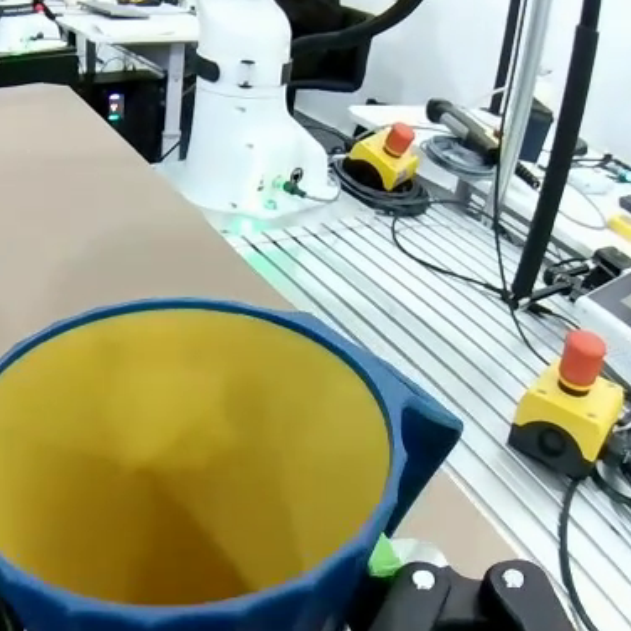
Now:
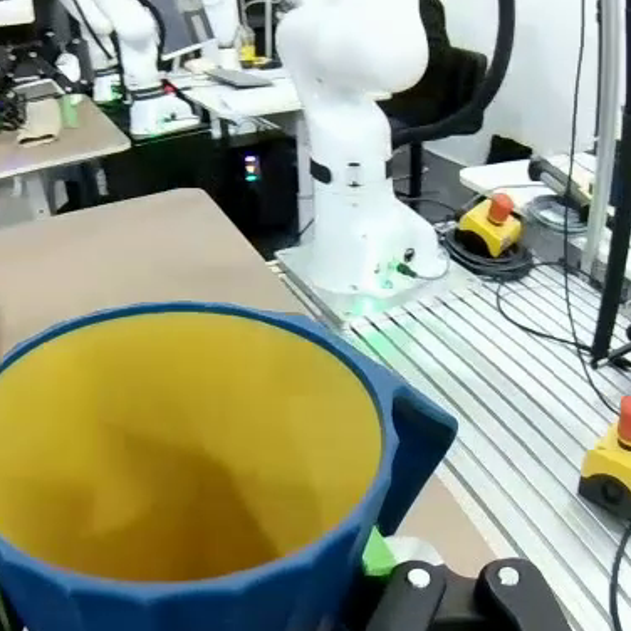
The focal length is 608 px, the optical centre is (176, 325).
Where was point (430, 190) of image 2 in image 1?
hidden
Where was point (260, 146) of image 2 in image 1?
[127, 85]
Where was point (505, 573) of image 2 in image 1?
on the gripper
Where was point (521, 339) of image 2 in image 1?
[421, 275]
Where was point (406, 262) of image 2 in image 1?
[294, 181]
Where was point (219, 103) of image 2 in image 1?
[90, 27]
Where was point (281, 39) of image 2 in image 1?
out of view
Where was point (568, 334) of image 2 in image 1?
[473, 274]
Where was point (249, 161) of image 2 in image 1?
[113, 100]
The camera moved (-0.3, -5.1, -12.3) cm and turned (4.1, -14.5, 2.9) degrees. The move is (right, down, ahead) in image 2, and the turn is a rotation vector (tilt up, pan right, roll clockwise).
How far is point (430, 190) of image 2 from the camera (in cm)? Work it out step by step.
Same point in image 1: hidden, so can't triangulate
Depth by eye ≈ 296.4 cm
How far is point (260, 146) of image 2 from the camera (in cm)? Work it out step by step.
Same point in image 1: (127, 85)
Lens distortion: too large to triangulate
Depth by eye ≈ 260.6 cm
